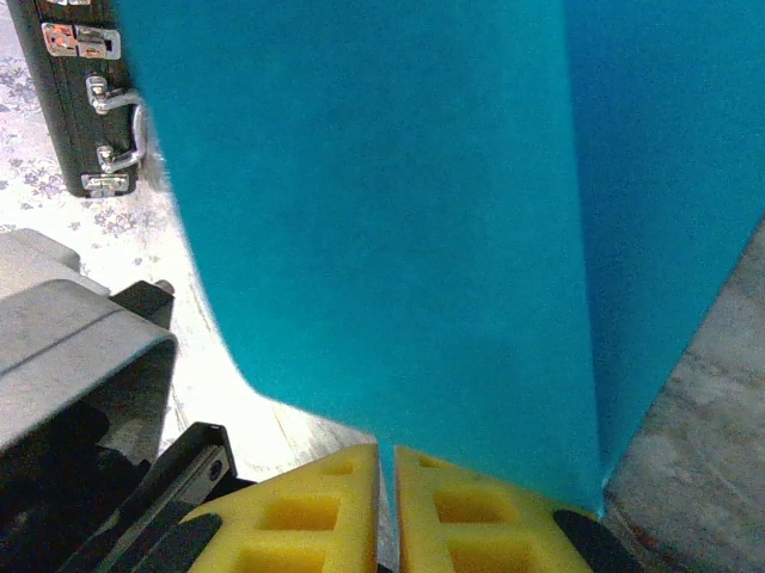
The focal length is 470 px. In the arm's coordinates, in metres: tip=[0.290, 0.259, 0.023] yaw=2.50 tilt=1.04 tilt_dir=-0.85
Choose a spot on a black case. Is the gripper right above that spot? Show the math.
Black case: at (78, 128)
Spot straight below the gripper: (432, 446)
Error right in the image ~ -0.392 m
Error up in the image ~ 0.093 m
Image right, in the arm's axes = (cos(yaw), sin(yaw)) = (cos(2.50), sin(2.50)) = (-0.801, 0.598)
Image up, in the arm's axes = (-sin(yaw), cos(yaw)) = (-0.598, -0.801)
Move = error right * image right + error up * image up = -0.392 * (-0.801, 0.598) + 0.093 * (-0.598, -0.801) = (0.258, -0.309) m
New position = tip + move = (0.290, 0.259) + (0.258, -0.309) = (0.548, -0.050) m
Length of the move = sqrt(0.258**2 + (-0.309)**2) = 0.403 m
Lined up (within 0.02 m)? 0.403 >= 0.02, so no
